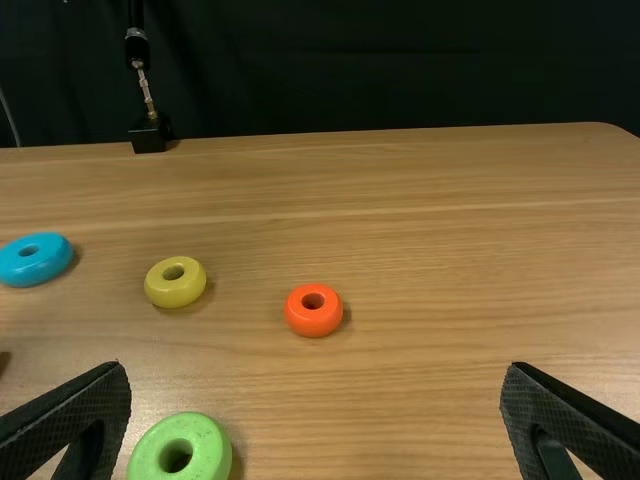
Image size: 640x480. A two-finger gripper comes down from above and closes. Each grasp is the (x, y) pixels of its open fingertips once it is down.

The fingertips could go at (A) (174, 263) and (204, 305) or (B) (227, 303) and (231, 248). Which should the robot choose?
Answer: A

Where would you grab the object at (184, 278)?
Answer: [[135, 303], [218, 274]]

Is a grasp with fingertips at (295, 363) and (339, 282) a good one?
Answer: Yes

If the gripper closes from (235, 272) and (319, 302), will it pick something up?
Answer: No

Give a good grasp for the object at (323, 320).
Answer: [[272, 319], [357, 315]]

